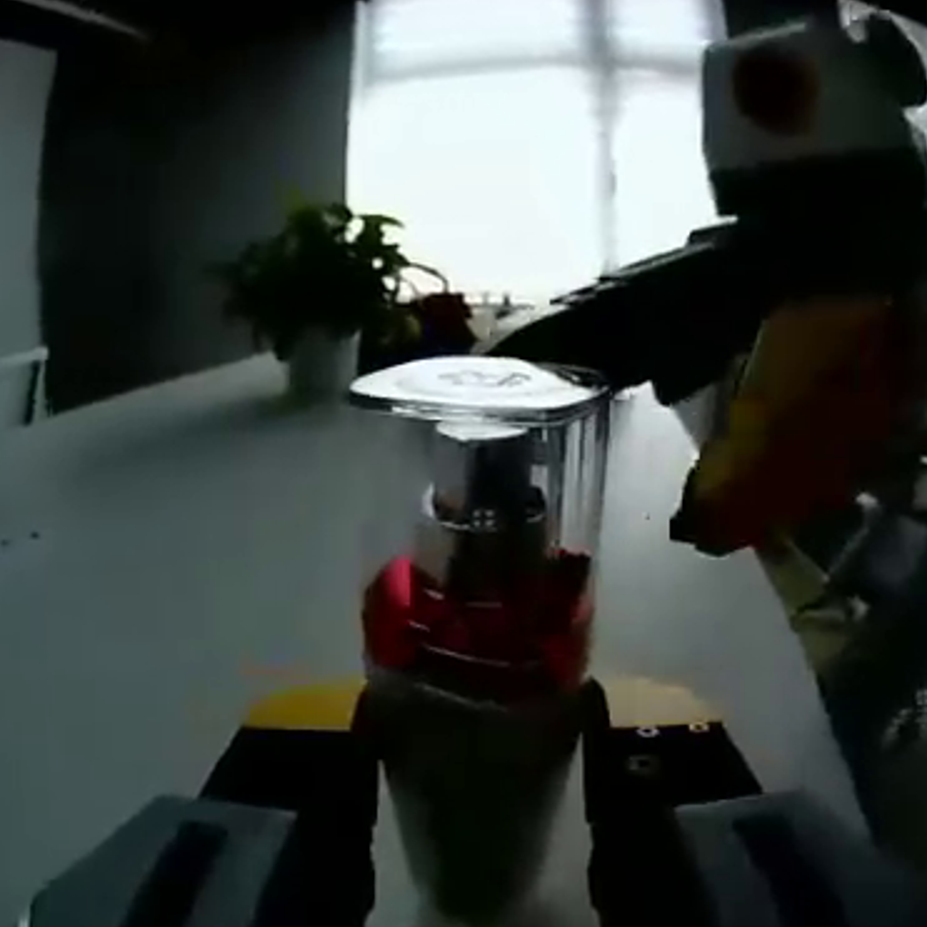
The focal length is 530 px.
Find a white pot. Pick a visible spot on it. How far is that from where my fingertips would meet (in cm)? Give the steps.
Where the fingertips would meet: pixel (451, 660), depth ~ 12.4 cm
White pot: pixel (323, 358), depth ~ 84.0 cm
Ahead = object depth - fingertip depth = 84.0 - 12.4 = 71.6 cm
Right of the fingertips ~ -22.5 cm
Down from the fingertips ~ -21.1 cm
Straight-line distance = sqrt(ahead**2 + right**2 + down**2) = sqrt(71.6**2 + (-22.5)**2 + (-21.1)**2) = 78.0 cm
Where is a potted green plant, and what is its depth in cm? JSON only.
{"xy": [318, 283], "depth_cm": 81.6}
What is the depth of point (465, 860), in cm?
9.4
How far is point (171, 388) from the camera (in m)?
1.05
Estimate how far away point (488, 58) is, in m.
1.84
